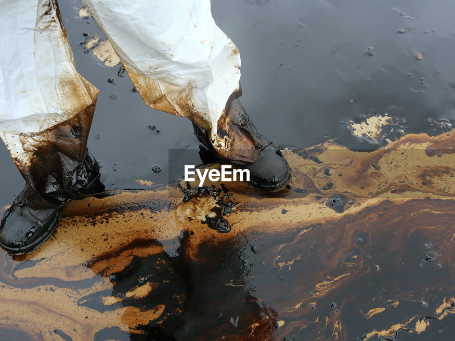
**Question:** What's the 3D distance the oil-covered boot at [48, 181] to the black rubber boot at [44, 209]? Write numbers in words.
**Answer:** fifty-nine millimetres

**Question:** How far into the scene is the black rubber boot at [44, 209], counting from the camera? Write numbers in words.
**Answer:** eight hundred fifty-six millimetres

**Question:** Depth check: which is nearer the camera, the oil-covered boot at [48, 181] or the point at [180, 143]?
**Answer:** the oil-covered boot at [48, 181]

